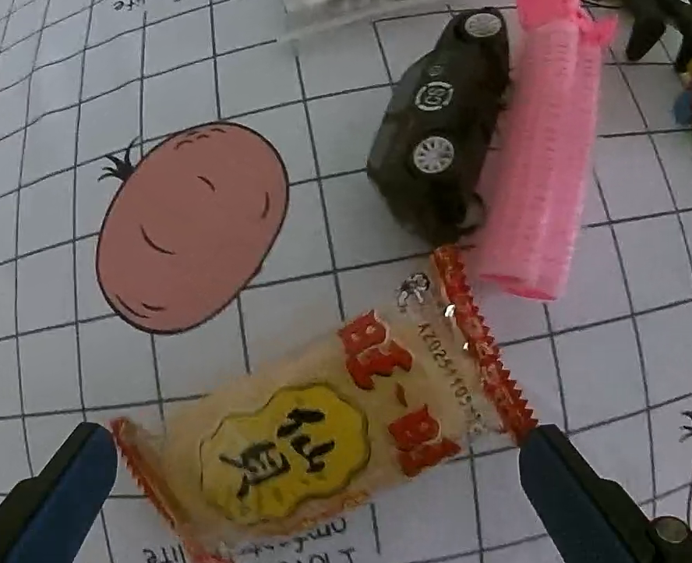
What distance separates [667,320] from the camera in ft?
0.413

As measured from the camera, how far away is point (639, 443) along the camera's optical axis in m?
0.120

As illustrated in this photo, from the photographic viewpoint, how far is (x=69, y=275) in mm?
144

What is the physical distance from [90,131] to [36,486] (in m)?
0.133

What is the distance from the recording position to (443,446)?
0.340ft

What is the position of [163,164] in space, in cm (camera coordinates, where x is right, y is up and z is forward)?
(-6.1, 4.0, 14.9)

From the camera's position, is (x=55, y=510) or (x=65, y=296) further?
(x=65, y=296)

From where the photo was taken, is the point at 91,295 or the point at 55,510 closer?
the point at 55,510

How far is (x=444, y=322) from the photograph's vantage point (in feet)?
0.366

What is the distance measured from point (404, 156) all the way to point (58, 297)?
12.2 cm

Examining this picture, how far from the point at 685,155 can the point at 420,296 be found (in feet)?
0.383

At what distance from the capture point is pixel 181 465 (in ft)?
0.344

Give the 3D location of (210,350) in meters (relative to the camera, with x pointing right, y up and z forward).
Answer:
(-0.040, -0.020, 0.136)

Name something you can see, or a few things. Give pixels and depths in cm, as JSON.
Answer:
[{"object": "pink hair clip", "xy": [544, 146], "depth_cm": 11.2}, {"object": "tablecloth", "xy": [6, 239], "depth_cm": 15.0}, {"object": "snack packet", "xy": [326, 430], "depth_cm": 10.4}]

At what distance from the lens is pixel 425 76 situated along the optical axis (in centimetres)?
11.7

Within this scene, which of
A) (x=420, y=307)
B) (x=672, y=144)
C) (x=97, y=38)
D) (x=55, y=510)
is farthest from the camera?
(x=97, y=38)

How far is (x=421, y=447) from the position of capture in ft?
0.340

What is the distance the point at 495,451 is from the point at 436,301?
0.158 feet
